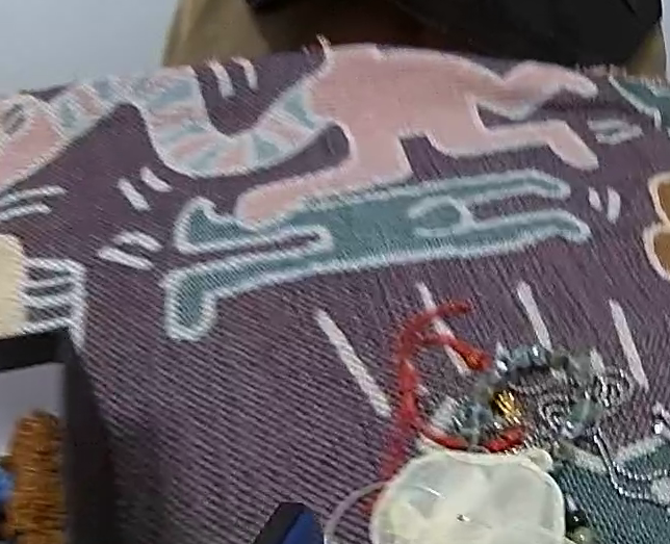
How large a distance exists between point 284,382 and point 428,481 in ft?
0.267

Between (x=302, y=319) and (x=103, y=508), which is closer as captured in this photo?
(x=103, y=508)

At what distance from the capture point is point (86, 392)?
0.648 feet

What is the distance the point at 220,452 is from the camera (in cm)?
22.7

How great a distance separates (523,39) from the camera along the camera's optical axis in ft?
1.859

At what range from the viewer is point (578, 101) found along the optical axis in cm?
43.6

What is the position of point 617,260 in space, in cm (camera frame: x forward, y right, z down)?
(31.4, 14.8, -0.8)

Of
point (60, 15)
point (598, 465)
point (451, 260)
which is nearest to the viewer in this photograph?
point (598, 465)

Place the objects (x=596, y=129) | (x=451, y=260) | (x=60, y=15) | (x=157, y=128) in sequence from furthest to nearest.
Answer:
(x=60, y=15) → (x=596, y=129) → (x=157, y=128) → (x=451, y=260)

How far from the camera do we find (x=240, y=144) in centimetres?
38.4

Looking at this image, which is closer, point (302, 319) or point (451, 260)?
point (302, 319)

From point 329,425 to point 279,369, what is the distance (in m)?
0.033

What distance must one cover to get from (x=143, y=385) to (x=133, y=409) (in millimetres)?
12

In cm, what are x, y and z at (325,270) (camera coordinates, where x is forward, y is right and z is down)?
(30.0, -0.5, -0.1)

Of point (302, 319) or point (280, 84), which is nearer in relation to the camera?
point (302, 319)

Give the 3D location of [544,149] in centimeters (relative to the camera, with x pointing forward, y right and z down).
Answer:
(39.9, 13.4, -8.2)

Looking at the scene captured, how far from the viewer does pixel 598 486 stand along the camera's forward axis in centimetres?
21.5

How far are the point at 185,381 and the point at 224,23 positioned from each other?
0.409 m

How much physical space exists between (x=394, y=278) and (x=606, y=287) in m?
0.106

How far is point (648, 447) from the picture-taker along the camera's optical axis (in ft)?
0.746

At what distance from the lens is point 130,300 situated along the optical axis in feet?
0.932

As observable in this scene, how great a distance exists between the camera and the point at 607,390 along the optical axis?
248mm

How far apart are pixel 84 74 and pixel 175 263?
152.2 cm
